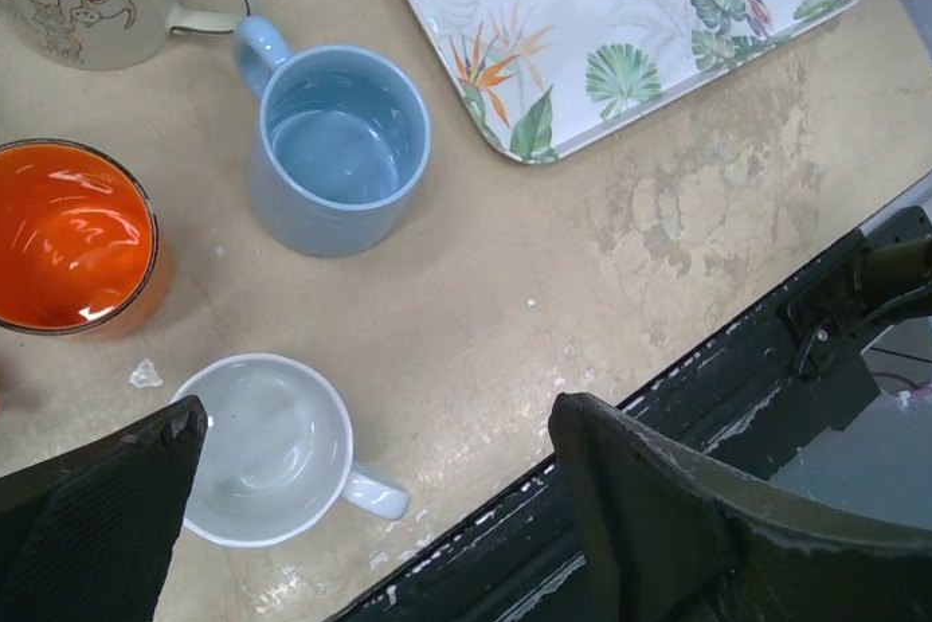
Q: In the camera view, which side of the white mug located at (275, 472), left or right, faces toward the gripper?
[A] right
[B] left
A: A
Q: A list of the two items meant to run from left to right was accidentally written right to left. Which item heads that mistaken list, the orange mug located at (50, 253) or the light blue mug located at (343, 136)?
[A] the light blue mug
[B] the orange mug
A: A
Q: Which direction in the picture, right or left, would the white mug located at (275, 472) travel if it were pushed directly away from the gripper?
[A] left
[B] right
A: A
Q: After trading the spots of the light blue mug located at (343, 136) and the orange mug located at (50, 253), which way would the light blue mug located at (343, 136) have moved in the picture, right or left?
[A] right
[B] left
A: B
